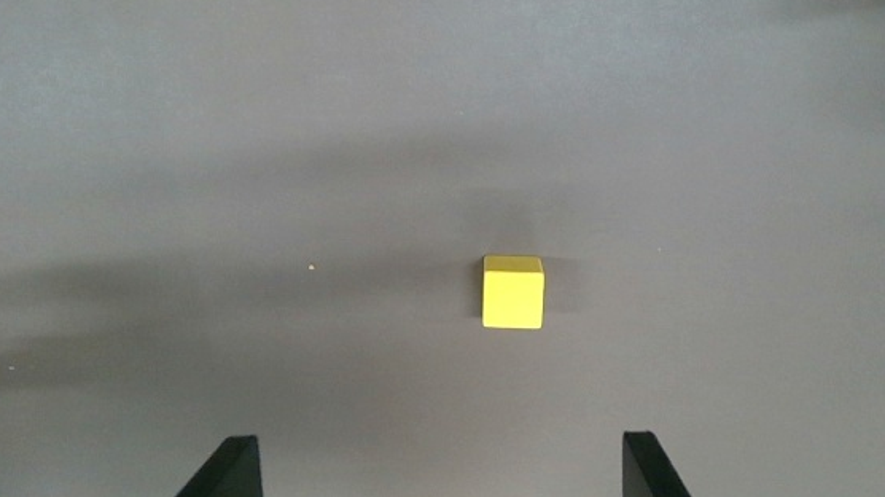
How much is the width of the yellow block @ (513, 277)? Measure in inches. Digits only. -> 1.9
